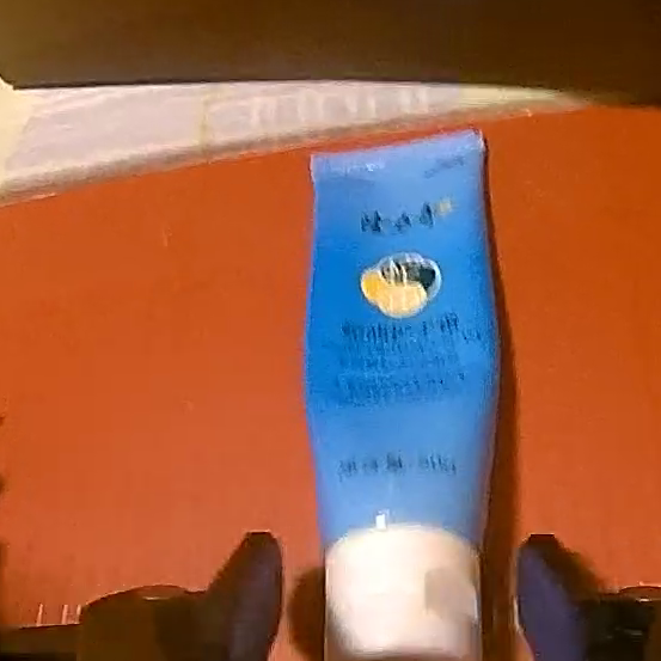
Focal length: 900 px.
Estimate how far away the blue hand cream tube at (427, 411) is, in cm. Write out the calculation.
Actual size ≈ 3.7 cm
Endpoints: (307, 416), (495, 409)
Size in the image = √((495 - 307)² + (416 - 409)²) = 188 px
Distance from the camera = focal length · actual size / size in the image = 900 · 3.7 / 188 = 17.7 cm
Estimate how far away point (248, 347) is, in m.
0.211
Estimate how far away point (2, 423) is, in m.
0.215
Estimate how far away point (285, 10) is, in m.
0.227
